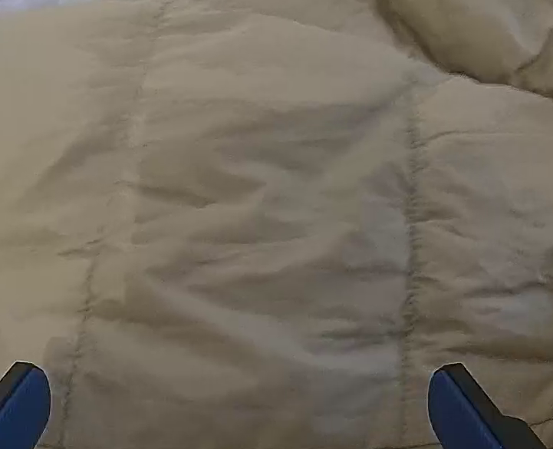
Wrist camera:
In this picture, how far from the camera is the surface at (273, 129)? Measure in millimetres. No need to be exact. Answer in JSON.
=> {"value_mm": 155}
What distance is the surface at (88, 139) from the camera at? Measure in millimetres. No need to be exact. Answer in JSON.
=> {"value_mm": 146}
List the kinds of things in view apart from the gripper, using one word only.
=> Fabric
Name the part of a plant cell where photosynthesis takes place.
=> The chloroplast
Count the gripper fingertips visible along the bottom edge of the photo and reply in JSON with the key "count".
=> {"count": 2}
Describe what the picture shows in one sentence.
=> A wrinkled, beige quilted fabric with stitched seams fills the view, with a blue and black gripper finger at each bottom corner.
